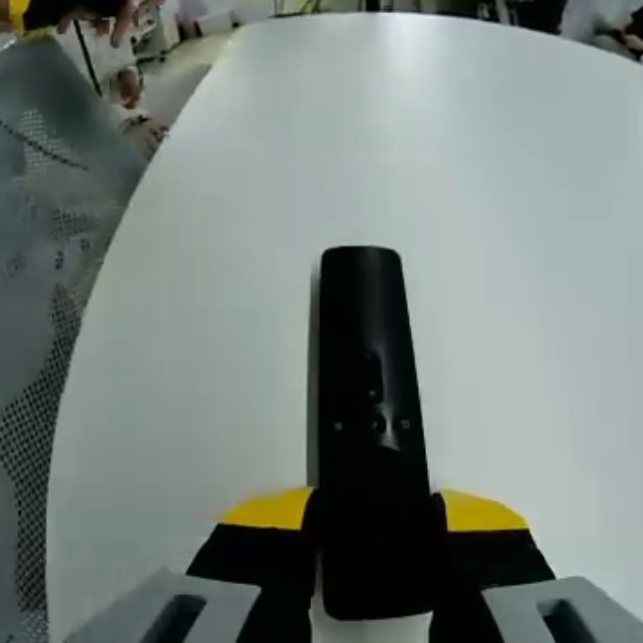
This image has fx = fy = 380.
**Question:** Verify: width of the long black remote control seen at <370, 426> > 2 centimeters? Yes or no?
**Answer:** yes

